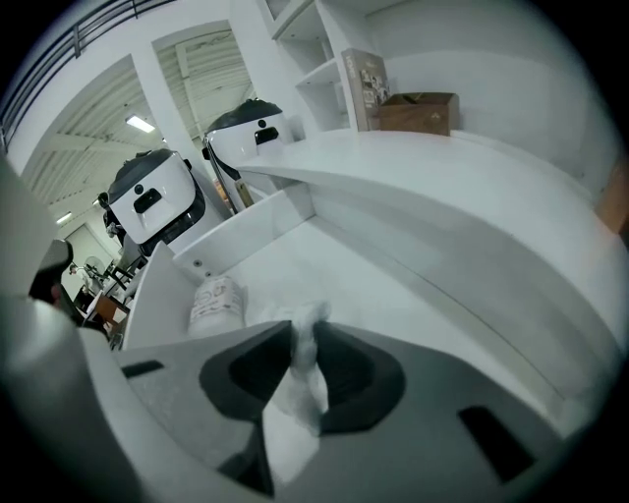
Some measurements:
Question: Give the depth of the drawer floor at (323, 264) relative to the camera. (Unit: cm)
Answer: Close to 22.1cm.

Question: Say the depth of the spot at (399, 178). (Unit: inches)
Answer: Around 3.7in.

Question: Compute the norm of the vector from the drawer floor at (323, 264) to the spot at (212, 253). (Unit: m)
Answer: About 0.192m.

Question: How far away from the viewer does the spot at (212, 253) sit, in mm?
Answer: Estimated at 235mm.

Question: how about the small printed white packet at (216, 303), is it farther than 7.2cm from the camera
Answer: yes

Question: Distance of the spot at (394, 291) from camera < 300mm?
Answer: yes

